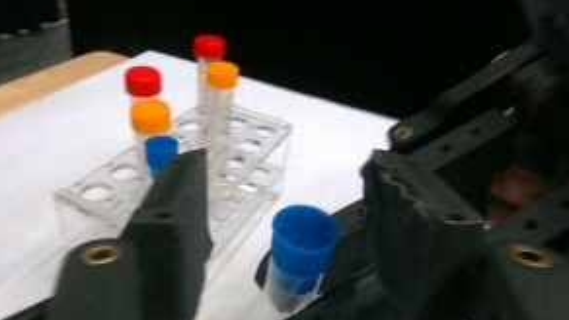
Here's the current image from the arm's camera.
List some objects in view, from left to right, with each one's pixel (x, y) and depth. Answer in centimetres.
- clear test tube rack: [100, 203], 23.2 cm
- red-capped test tube: [141, 82], 23.8 cm
- red-capped test tube: [207, 47], 29.6 cm

